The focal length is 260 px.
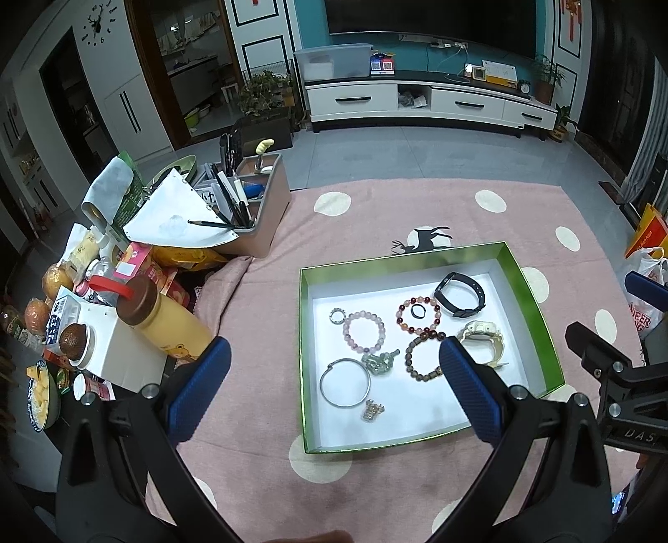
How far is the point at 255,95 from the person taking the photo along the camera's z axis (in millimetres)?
1464

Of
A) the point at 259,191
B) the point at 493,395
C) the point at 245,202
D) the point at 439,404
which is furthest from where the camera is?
the point at 259,191

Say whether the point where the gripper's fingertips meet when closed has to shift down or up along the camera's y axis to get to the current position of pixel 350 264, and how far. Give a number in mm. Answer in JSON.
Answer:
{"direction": "up", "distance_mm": 35}

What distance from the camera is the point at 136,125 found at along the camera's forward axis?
170.0 cm

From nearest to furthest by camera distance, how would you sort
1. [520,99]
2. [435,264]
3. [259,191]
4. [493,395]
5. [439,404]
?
[493,395] < [439,404] < [435,264] < [259,191] < [520,99]

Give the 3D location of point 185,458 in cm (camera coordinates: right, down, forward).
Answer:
(-19.6, 25.7, 22.3)

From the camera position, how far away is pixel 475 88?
1256mm

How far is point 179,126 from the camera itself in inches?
78.06

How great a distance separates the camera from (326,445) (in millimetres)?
235

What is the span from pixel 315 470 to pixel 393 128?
1.894 meters

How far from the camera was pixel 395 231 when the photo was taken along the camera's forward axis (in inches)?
16.60

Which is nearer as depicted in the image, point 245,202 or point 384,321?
point 384,321

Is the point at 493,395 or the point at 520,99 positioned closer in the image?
the point at 493,395

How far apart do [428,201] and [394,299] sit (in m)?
0.229

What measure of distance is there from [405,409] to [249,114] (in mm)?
1954

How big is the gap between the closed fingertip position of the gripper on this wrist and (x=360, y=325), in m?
0.202

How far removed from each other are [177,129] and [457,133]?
2536 mm

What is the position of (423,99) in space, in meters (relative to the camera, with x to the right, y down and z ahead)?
(0.634, -1.169, 1.465)

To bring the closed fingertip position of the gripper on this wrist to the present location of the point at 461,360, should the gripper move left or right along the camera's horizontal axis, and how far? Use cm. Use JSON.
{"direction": "right", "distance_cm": 5.0}

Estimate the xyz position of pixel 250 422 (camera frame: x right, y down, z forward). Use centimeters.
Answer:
(-10.3, 19.3, 25.9)

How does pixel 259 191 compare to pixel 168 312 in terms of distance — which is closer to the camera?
pixel 168 312

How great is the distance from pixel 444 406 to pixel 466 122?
6.453 feet

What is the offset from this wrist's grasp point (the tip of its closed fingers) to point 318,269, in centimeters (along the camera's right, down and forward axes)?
(-1.8, -2.9, 17.1)

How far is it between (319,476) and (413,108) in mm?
1920

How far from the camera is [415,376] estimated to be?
0.893 ft

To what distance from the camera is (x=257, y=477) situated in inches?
8.42

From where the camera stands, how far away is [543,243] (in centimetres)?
36.4
